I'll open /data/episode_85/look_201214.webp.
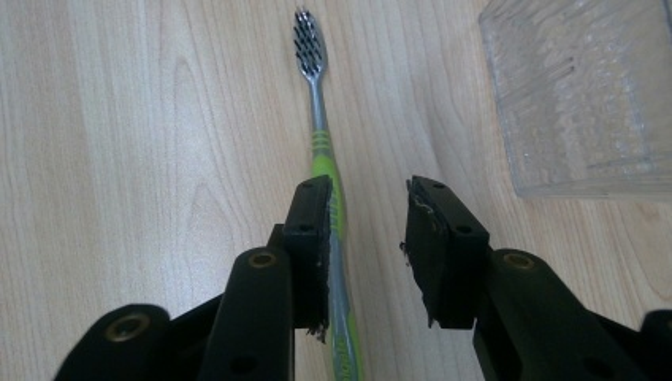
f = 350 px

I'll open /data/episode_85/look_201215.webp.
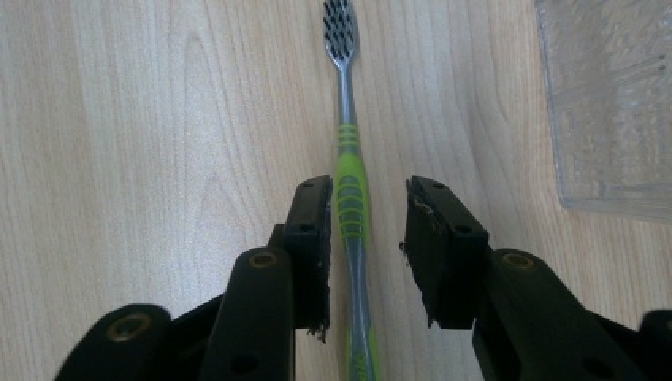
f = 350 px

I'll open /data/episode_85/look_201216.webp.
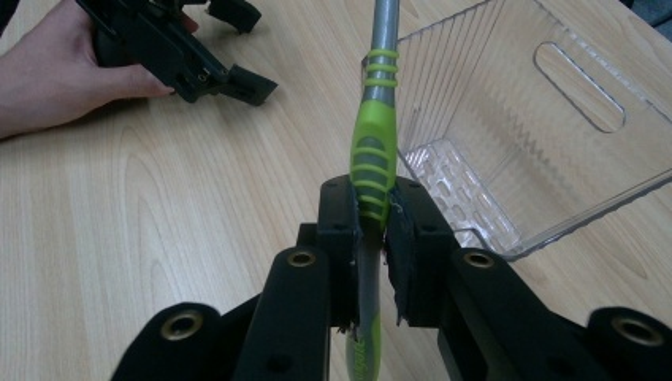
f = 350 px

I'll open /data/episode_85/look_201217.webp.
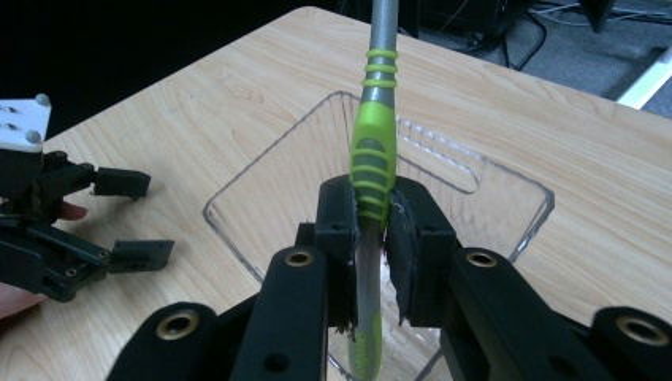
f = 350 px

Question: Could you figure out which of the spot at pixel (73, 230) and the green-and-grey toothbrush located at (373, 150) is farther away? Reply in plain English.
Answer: the spot at pixel (73, 230)

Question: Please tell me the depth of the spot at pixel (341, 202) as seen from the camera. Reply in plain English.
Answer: I'd estimate 0.089m.

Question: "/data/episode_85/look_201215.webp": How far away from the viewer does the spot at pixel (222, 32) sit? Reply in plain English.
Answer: About 0.143m from the camera.

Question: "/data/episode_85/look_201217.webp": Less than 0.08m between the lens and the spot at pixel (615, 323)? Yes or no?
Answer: Yes

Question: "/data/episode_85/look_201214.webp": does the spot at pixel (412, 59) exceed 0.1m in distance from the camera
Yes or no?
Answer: Yes

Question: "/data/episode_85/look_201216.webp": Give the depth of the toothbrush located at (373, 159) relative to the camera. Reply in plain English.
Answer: About 0.093m.

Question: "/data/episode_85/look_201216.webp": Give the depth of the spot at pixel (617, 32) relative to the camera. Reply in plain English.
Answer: 0.327m, roughly.

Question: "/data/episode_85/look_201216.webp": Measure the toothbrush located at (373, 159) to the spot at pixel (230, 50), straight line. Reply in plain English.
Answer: 0.272m or so.

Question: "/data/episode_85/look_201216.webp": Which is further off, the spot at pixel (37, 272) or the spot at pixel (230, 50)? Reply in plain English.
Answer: The more distant is the spot at pixel (230, 50).

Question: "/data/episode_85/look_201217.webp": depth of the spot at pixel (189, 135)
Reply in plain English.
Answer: Close to 0.371m.

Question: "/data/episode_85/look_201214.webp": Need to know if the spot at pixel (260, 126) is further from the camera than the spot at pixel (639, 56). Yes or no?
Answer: Yes

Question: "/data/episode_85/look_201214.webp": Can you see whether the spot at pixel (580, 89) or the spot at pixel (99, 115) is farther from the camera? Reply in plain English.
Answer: The spot at pixel (99, 115) is farther.

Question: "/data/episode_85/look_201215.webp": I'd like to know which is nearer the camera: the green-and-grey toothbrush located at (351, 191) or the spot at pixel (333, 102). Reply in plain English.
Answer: That would be the green-and-grey toothbrush located at (351, 191).

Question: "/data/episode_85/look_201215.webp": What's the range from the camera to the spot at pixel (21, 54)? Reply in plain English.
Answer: Approximately 0.136m.

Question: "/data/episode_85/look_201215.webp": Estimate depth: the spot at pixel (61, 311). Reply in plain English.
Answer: Maybe 0.138m.

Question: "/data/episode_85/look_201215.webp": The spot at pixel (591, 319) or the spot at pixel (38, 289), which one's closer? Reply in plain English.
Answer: That's the spot at pixel (591, 319).

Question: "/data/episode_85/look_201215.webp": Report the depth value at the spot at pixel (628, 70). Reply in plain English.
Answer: 0.113m or so.

